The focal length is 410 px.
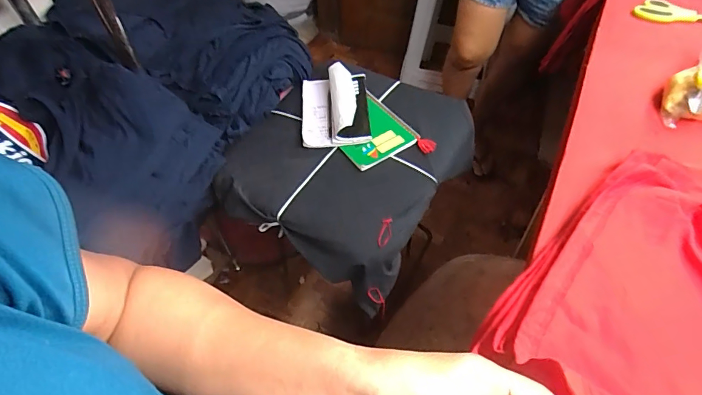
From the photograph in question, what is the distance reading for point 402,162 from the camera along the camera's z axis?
81.8 cm

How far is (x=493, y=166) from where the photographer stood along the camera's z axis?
1.651 meters

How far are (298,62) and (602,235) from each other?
709 mm

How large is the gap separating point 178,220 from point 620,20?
3.012 feet

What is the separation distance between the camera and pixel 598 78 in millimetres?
646

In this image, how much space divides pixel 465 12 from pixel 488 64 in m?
0.318

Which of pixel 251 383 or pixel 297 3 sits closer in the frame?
pixel 251 383

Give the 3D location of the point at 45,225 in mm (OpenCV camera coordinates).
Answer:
(-173, 16, 225)

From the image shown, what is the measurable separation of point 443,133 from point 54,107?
739 mm

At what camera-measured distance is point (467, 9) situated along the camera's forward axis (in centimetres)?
119.2

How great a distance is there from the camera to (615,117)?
1.963ft

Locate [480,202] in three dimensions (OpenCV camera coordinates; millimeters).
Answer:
(495, 17, 1580)

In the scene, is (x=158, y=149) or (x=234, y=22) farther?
(x=234, y=22)

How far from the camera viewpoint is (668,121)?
0.591 meters

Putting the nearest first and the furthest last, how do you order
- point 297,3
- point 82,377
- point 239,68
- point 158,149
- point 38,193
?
1. point 82,377
2. point 38,193
3. point 158,149
4. point 239,68
5. point 297,3

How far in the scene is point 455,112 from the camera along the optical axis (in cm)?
89.4

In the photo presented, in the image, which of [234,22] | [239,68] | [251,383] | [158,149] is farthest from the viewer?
[234,22]

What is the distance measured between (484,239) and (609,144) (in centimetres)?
97.2

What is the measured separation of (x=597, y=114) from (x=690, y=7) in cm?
37.1

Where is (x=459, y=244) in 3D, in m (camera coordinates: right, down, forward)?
(0.391, 0.170, 1.485)

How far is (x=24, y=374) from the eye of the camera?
0.537ft

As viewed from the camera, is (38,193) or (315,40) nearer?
(38,193)

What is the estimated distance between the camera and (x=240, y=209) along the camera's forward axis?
78.4 centimetres
